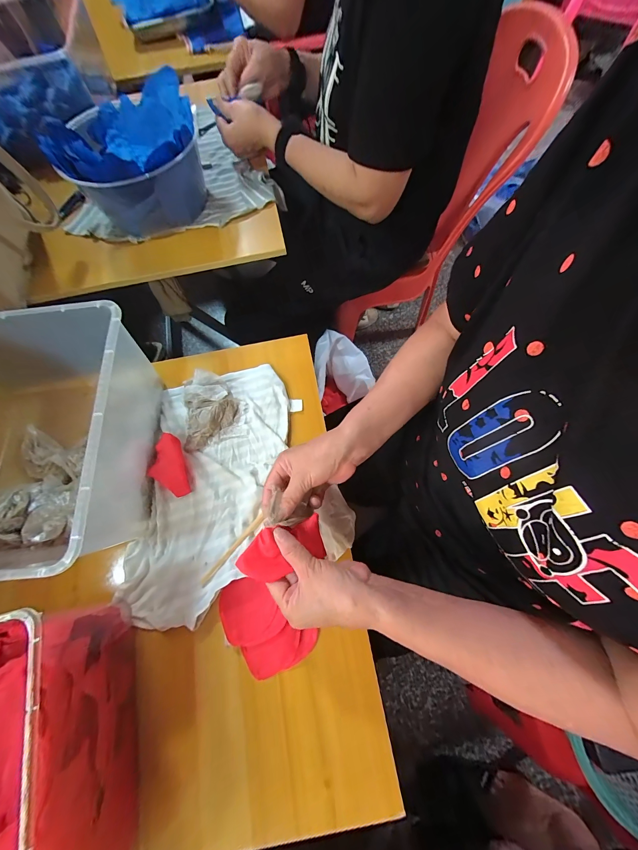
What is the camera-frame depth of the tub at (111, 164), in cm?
48.9
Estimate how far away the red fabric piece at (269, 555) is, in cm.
31.0
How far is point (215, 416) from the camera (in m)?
0.420
